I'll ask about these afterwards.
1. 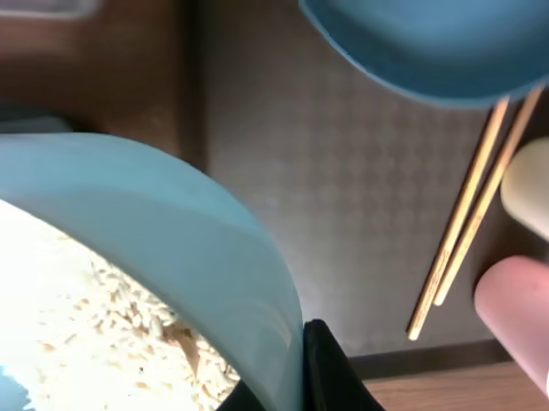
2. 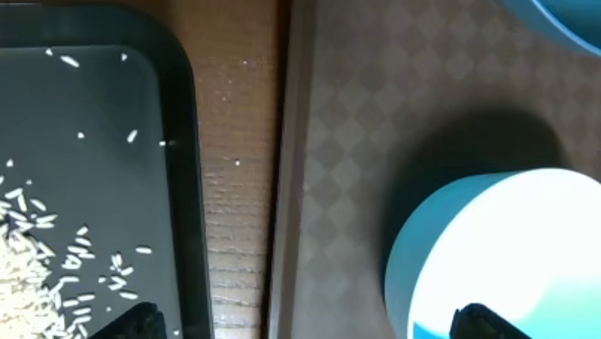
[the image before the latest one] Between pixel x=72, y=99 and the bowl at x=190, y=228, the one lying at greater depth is pixel x=72, y=99.
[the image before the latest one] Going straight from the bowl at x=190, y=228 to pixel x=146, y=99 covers 15.8 cm.
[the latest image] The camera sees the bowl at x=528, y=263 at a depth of 24.9 cm.
